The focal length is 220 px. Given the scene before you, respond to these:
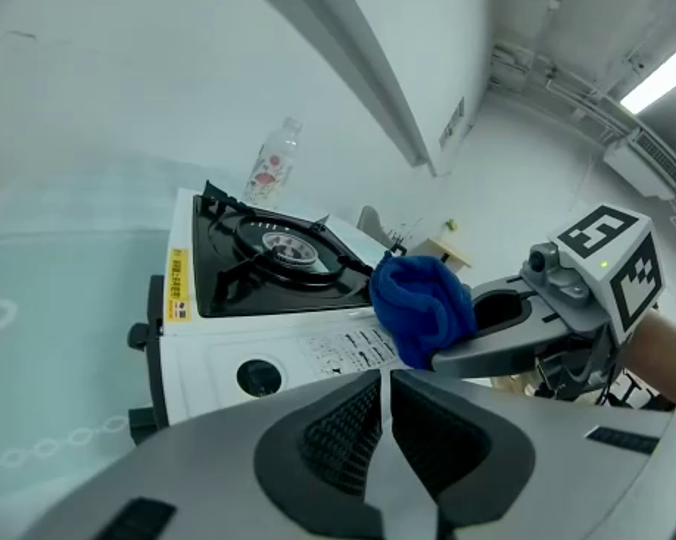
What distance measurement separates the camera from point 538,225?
209.7 cm

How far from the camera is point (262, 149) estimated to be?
1.377 feet

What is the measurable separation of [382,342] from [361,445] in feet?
0.32

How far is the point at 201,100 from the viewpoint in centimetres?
53.2

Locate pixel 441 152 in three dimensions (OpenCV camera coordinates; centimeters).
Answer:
(111.1, -133.2, 211.9)

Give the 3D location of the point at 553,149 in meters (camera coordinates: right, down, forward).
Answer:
(2.736, -1.611, 1.842)

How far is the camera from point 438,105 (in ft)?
4.46

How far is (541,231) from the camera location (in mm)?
2085

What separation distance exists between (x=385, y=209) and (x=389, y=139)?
2.634ft

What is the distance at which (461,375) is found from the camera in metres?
0.14

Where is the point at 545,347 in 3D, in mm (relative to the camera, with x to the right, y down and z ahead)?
(135, 55, 105)

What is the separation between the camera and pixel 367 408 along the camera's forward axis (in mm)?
87

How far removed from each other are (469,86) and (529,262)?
254.8 centimetres

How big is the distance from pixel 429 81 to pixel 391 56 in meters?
0.55

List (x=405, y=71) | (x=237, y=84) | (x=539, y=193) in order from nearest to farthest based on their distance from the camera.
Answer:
(x=237, y=84) < (x=405, y=71) < (x=539, y=193)

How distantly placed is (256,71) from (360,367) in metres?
0.89

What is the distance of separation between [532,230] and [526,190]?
1.756ft

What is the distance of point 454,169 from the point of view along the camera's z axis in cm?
255.2

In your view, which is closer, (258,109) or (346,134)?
(258,109)

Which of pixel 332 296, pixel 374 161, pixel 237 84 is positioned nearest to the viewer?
pixel 332 296

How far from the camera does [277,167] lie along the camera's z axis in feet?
1.41

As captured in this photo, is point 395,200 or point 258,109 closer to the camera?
point 258,109

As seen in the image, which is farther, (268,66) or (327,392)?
(268,66)
